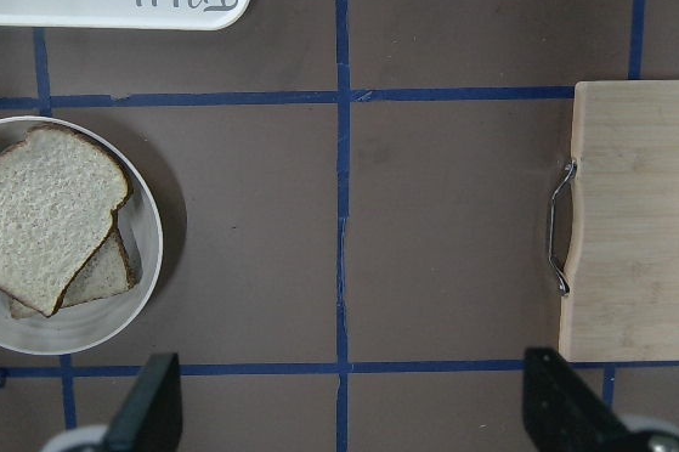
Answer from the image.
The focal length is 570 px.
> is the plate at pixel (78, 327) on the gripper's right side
No.
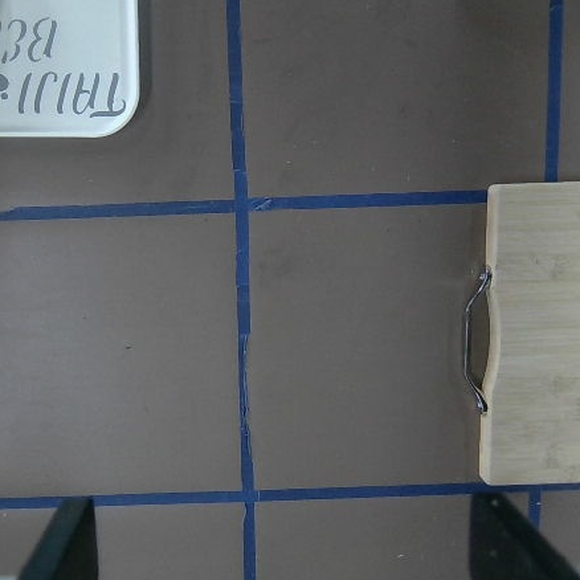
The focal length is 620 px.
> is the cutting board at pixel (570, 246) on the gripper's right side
Yes.
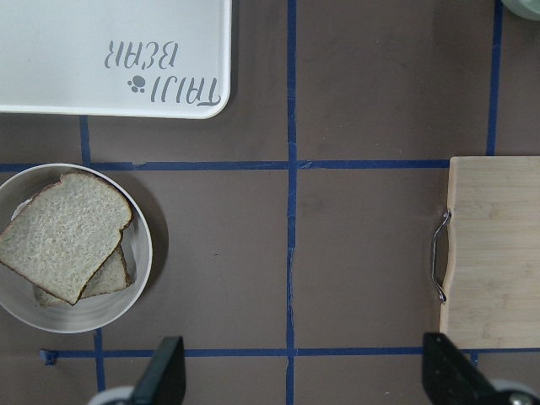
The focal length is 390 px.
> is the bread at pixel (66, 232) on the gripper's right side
No.
